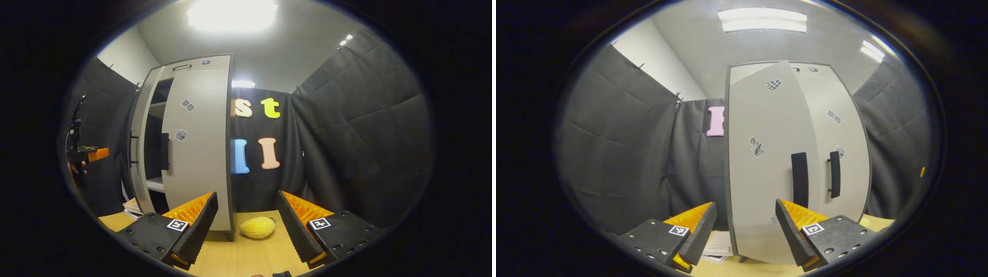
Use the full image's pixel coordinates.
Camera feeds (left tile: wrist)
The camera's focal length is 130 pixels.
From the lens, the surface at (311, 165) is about 0.906 m away.
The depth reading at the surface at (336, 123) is 0.641 m.
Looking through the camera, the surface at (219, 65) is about 0.498 m away.
